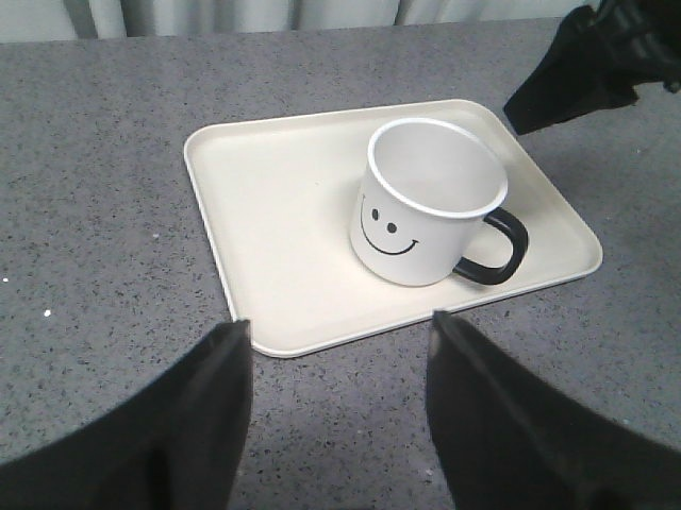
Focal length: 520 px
(1) How far off is the spot at column 145, row 57 from whoever took this picture? A rough figure will do. Answer in a sentence.
Solution: The spot at column 145, row 57 sits about 50 cm away.
(2) Tell me the distance from the viewpoint to the spot at column 564, row 409. A rough figure will do. Tell me briefly.
Solution: Estimated at 8 cm.
(3) Can you tell me whether the spot at column 491, row 475 or the spot at column 451, row 73 is closer to the camera? Answer in a sentence.
Solution: It looks like the spot at column 491, row 475 is nearer.
(4) From this vantage point, how far off is the spot at column 443, row 217? A rough figure will do. Tell me briefly.
Solution: 31 cm or so.
